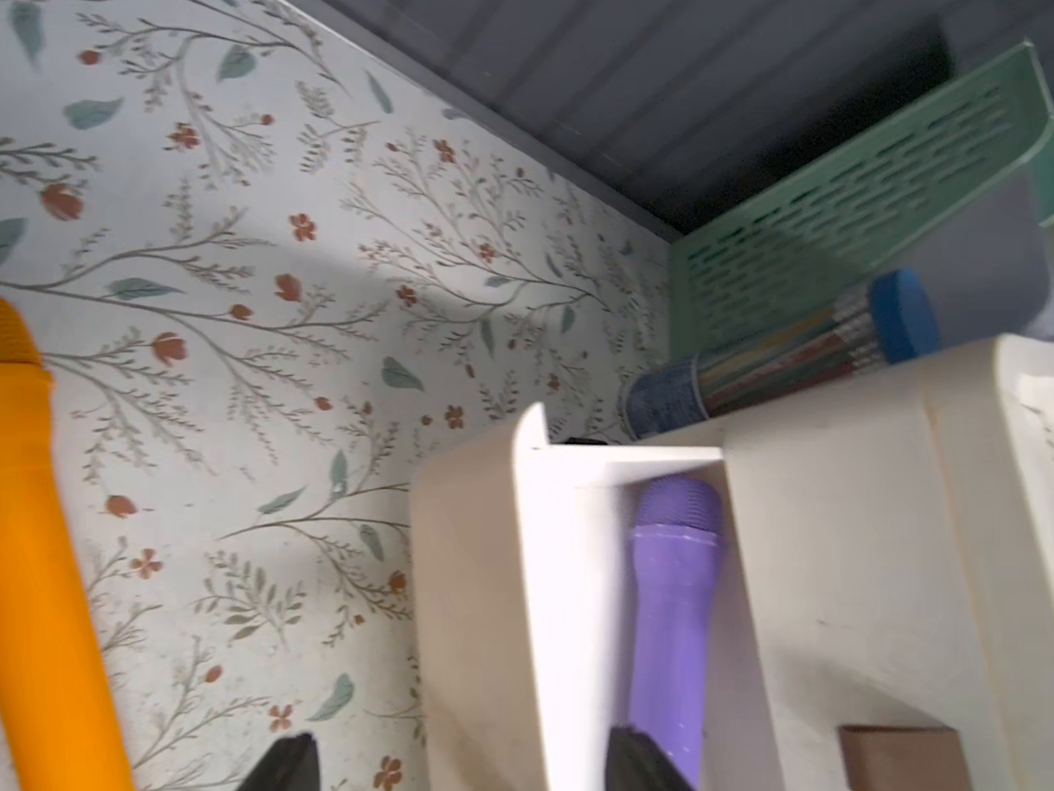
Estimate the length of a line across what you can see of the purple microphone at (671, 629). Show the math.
True size ≈ 3.4 cm
Edges: (636, 626), (707, 632)
Size in the image = √((707 − 636)² + (632 − 626)²) = 71 px
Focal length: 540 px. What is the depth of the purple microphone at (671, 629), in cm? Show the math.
Distance = focal length × true size / size in the image = 540 × 3.4 / 71 = 25.9 cm
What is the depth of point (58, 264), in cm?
24.2
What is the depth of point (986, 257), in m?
0.344
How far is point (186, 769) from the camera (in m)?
0.234
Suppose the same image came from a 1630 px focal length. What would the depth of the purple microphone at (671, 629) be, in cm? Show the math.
Distance = focal length × true size / size in the image = 1630 × 3.4 / 71 = 78.1 cm
